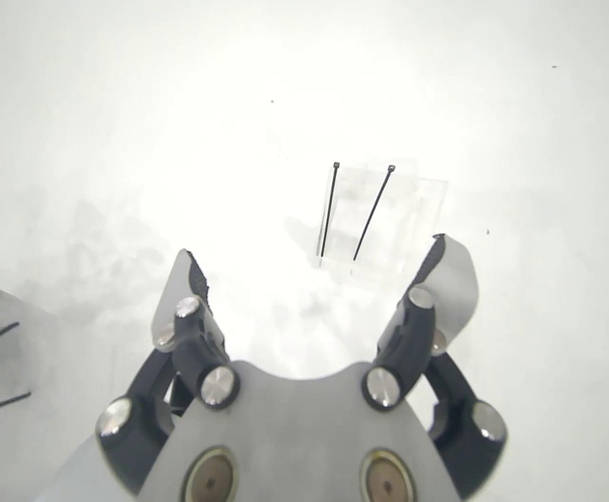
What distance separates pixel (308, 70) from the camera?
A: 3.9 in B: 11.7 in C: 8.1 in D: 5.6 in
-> C: 8.1 in
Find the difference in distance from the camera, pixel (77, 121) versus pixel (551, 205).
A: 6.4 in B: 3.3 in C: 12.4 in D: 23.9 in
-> B: 3.3 in
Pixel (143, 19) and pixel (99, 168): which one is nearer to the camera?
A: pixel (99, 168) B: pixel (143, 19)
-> B: pixel (143, 19)
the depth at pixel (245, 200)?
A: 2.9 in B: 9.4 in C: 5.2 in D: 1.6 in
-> B: 9.4 in
